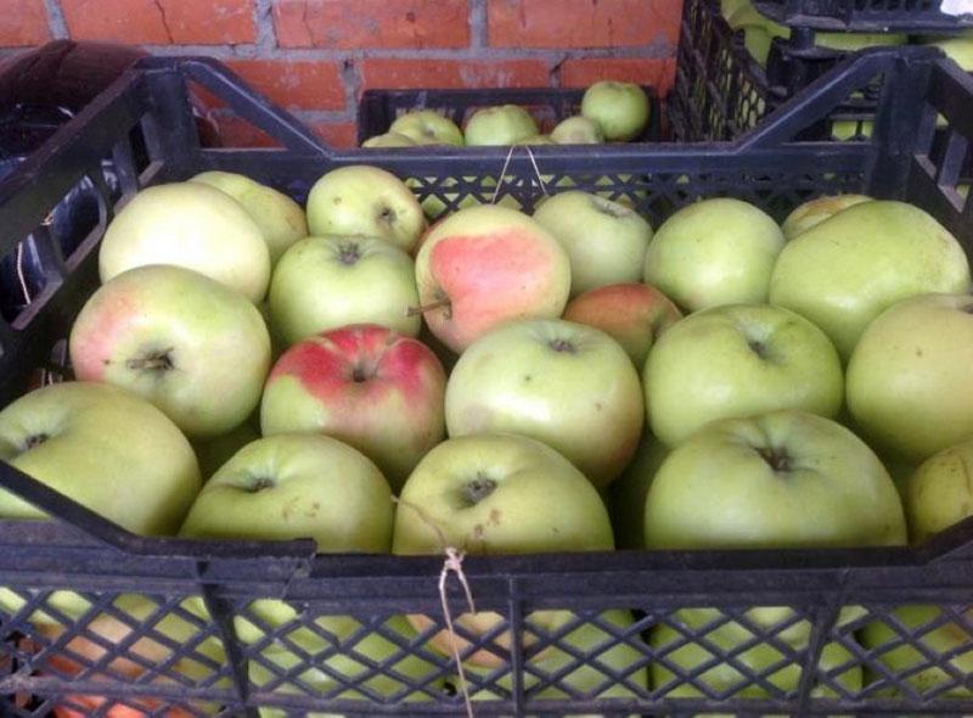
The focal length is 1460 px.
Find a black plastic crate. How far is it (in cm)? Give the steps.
Position in the image: (474, 100)
Edge pixels: (358, 105), (659, 107)
Span in pixels = √((659 - 358)² + (107 - 105)²) = 301 px
Actual span ≈ 36.0 cm
Depth = focal length · actual span / span in pixels = 1460 · 36.0 / 301 = 174.6 cm
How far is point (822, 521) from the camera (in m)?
0.979
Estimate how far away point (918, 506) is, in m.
1.024
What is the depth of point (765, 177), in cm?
132.2
